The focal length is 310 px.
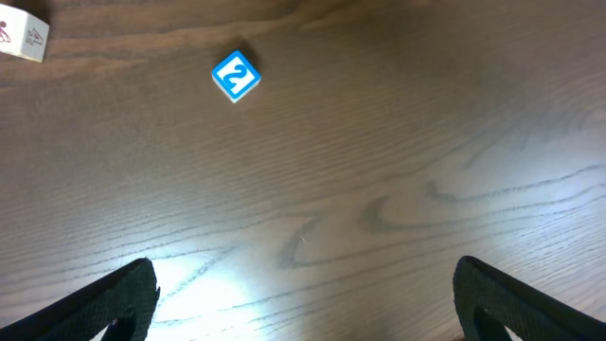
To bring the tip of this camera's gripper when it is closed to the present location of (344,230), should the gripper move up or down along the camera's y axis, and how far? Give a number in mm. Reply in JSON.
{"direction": "down", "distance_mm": 28}

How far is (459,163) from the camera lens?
33.8 cm

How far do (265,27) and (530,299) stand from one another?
27.8 centimetres

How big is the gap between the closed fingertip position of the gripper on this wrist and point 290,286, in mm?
231

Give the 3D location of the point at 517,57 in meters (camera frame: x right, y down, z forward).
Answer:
(0.244, -0.125, 0.341)

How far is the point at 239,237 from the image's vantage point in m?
0.29

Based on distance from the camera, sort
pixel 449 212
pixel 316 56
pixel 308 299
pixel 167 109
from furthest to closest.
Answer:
pixel 449 212 → pixel 308 299 → pixel 316 56 → pixel 167 109

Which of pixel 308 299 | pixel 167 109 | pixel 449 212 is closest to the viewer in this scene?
pixel 167 109

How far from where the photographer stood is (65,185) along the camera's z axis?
0.26 meters

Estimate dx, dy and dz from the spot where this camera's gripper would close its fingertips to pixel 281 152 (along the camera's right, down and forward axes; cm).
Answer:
(-1.8, -5.1, 20.0)

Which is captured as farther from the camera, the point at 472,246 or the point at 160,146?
the point at 472,246

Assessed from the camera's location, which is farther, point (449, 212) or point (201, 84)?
point (449, 212)

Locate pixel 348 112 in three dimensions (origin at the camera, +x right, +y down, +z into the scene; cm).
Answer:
(4.8, -5.7, 30.5)

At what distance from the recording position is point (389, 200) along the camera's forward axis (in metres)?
0.33

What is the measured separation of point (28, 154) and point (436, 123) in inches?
14.92

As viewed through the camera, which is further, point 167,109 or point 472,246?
point 472,246

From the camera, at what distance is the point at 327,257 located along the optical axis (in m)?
0.32

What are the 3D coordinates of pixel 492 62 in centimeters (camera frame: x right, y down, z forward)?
(21.2, -11.7, 33.5)

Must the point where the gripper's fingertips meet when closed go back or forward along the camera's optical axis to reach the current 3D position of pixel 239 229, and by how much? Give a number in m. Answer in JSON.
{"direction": "forward", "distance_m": 0.199}

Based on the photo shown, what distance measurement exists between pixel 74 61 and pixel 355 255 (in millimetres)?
311

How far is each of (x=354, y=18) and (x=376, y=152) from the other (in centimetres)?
13.2

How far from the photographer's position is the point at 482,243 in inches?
14.03

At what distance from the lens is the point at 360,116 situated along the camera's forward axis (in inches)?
12.14

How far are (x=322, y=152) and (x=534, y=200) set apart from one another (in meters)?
0.27

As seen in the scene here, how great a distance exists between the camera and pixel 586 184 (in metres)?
0.38

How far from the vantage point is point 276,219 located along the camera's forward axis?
0.30 meters

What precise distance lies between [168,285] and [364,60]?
28.6cm
